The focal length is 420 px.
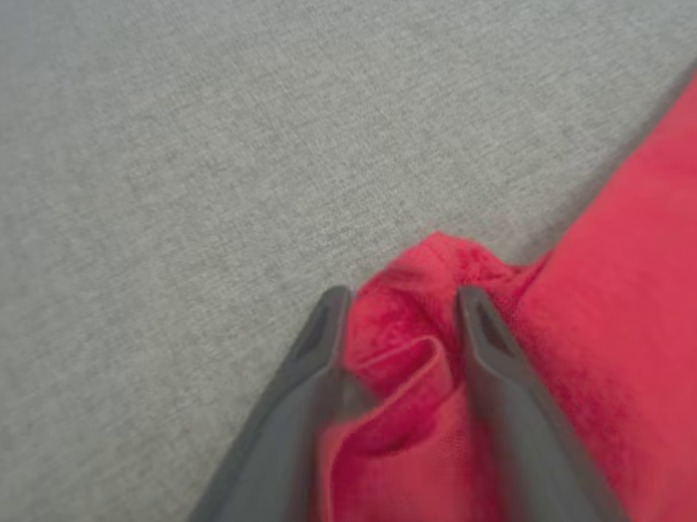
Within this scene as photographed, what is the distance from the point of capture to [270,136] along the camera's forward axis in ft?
0.392

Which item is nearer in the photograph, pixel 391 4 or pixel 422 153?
pixel 422 153

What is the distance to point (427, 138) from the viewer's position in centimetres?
12.0

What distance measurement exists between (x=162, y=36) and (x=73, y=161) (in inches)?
1.92

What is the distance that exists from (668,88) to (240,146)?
0.143m

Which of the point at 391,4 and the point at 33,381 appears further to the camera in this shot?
the point at 391,4

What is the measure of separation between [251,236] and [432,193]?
0.048m

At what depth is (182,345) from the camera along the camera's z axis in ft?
0.319

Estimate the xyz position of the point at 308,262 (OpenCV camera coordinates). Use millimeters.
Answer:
(-9, 0, 105)

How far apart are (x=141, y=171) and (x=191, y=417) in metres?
0.063

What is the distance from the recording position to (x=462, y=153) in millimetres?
118

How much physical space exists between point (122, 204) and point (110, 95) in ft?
0.121

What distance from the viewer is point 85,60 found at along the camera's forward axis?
0.432 feet

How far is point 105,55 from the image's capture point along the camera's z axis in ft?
0.434

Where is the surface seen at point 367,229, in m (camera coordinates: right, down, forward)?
(0.005, -0.008, 0.109)

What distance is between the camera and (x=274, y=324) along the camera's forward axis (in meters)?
0.099

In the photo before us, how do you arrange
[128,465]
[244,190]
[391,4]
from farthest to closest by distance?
[391,4] → [244,190] → [128,465]

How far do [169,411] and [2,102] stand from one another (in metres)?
0.099

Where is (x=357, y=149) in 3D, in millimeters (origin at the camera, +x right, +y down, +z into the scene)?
(3, -31, 118)

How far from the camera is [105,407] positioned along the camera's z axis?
0.094 metres

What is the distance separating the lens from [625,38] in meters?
0.141

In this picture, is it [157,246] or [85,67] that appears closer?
[157,246]

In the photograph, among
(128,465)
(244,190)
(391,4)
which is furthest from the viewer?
(391,4)
